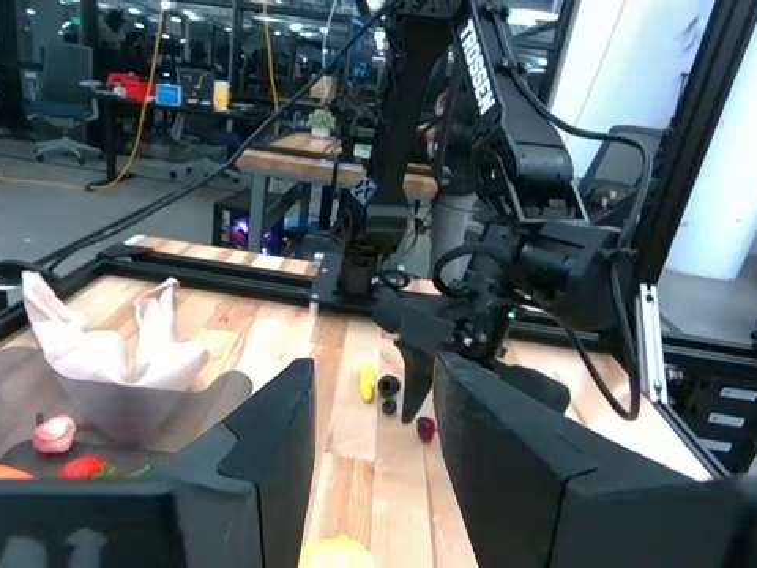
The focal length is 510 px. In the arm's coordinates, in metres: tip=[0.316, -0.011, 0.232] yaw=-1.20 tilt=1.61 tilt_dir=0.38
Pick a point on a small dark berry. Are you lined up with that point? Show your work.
Small dark berry: at (388, 385)
Going straight down, the gripper lands: below the picture
Offset right in the picture ≈ 0.086 m
Offset up in the picture ≈ 0.378 m
Picture right, in the arm's axes = (cos(yaw), sin(yaw)) = (cos(-1.20), sin(-1.20)) = (0.362, -0.932)
Picture up, in the arm's axes = (-sin(yaw), cos(yaw)) = (0.932, 0.362)
Move = offset right * picture right + offset up * picture up = 0.086 * (0.362, -0.932) + 0.378 * (0.932, 0.362) = (0.383, 0.057) m
Target = tip + move = (0.316, -0.011) + (0.383, 0.057) = (0.699, 0.046) m
Length of the move = sqrt(0.383^2 + 0.057^2) = 0.387 m
Lined up (within 0.02 m)? 0.387 >= 0.02, so no
